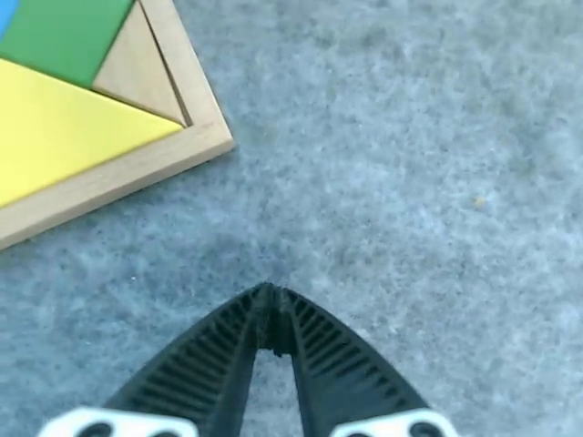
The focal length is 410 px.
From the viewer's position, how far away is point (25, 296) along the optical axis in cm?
13.4

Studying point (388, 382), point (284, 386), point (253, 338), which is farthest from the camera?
point (284, 386)

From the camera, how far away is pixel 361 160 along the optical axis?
138 mm

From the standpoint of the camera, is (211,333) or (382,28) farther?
(382,28)

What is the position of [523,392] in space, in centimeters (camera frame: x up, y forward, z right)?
(-5.4, 12.8, 6.9)

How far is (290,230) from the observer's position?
0.134 meters

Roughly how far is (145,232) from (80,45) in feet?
0.214

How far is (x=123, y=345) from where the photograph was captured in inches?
5.16

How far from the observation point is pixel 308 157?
0.138 meters

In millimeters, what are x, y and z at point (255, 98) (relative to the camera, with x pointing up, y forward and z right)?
(41, 142, -16)

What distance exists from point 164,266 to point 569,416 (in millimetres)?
136

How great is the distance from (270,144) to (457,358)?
0.092 metres

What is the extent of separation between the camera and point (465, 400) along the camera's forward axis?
0.419 ft

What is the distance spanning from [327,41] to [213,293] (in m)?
0.095

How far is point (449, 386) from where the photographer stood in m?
0.128

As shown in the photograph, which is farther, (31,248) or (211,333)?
(31,248)

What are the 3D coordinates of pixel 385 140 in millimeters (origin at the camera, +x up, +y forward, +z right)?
(27, 139, 28)

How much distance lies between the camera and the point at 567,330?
0.130 metres

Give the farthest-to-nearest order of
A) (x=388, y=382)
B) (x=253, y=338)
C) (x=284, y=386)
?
(x=284, y=386), (x=253, y=338), (x=388, y=382)

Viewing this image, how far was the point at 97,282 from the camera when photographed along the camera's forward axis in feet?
0.439

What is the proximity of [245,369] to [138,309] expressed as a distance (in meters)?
0.050

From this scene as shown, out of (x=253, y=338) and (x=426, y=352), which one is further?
(x=426, y=352)

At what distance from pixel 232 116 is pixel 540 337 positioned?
4.85 inches
